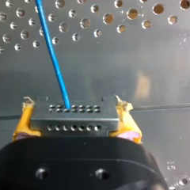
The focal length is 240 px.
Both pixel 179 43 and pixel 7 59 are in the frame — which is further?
pixel 7 59

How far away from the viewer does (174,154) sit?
218mm

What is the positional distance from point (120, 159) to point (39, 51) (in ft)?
0.551

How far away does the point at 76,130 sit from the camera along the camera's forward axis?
11.8 centimetres

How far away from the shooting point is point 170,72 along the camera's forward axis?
203 mm

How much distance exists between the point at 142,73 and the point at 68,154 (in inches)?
5.61

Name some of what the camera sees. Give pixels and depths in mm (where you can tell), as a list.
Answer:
- black connector (72,116): 117 mm
- blue cable (53,51)

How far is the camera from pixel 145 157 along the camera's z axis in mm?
84

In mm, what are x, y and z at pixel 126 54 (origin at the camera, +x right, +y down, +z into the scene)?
(27, -35, 207)

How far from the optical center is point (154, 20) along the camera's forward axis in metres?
0.197

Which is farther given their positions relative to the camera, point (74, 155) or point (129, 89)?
point (129, 89)

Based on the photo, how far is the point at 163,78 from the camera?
0.674ft

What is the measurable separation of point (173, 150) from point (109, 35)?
0.381 feet

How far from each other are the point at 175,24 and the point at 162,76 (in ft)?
0.138

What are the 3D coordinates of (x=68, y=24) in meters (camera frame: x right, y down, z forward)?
(-0.024, -0.063, 0.212)

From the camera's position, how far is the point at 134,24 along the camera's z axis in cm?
20.1

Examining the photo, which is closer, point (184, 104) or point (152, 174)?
point (152, 174)

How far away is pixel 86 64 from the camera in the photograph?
0.709ft
